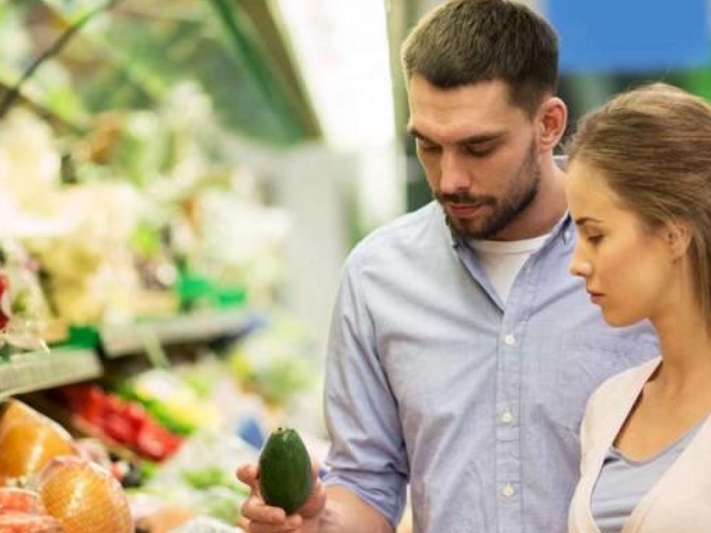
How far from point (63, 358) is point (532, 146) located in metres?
1.03

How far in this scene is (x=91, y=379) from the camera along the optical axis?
4303 millimetres

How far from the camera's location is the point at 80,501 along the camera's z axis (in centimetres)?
274

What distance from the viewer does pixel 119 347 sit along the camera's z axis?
3.92 meters

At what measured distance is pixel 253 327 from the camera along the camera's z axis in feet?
22.3

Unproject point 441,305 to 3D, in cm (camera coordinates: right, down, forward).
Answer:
(13, 6, 269)

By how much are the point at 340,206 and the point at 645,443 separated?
7446 mm

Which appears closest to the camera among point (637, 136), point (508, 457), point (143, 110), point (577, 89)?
point (637, 136)

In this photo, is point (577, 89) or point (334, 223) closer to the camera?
point (334, 223)

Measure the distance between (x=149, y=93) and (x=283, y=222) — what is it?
1.61 m

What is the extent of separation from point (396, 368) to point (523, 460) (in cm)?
26

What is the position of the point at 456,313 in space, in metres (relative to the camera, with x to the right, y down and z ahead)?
(0.16, 0.07, 2.68)

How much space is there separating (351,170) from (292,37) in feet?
18.3

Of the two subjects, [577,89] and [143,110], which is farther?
[577,89]

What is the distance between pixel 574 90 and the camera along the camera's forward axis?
11340 mm

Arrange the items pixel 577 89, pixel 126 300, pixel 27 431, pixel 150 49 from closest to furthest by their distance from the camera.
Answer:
1. pixel 27 431
2. pixel 126 300
3. pixel 150 49
4. pixel 577 89

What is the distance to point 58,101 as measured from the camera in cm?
509

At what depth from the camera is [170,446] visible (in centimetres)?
418

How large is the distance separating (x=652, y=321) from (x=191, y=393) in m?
2.68

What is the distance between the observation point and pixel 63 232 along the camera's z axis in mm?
3943

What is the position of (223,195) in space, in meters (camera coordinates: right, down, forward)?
(-0.51, -0.27, 6.79)

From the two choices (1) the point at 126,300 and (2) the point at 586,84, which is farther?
(2) the point at 586,84

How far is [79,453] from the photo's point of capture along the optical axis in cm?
317
